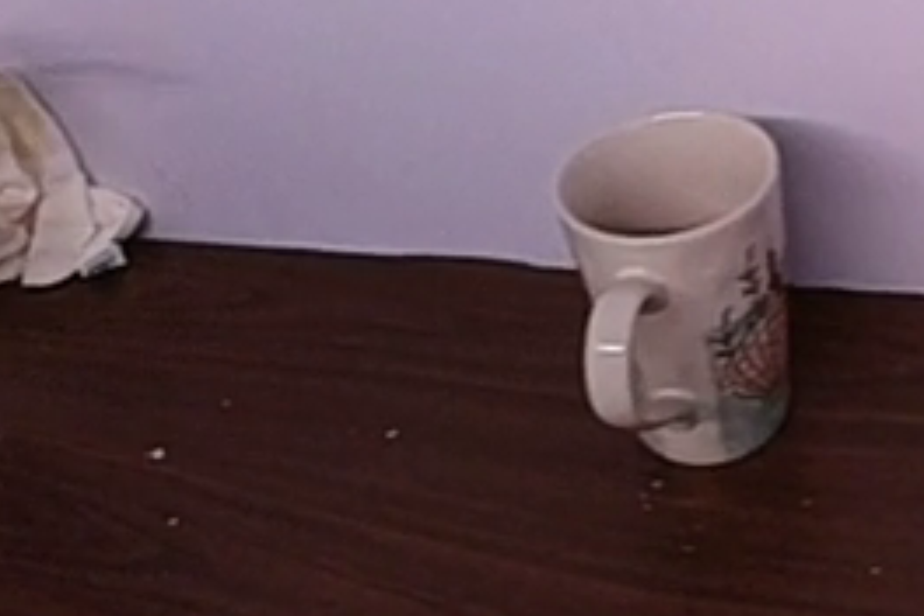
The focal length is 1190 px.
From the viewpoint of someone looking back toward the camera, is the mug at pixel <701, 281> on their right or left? left
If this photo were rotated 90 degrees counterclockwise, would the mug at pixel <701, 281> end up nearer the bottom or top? top
